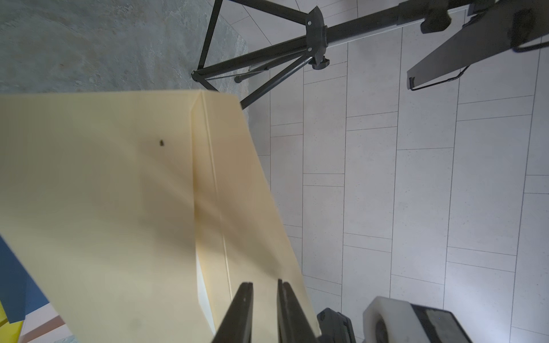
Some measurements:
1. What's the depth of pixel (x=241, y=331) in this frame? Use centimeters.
The camera is 6.4 centimeters from pixel (x=241, y=331).
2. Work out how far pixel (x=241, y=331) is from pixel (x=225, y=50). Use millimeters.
I'd say 594 millimeters.
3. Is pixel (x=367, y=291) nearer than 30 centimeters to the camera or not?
no
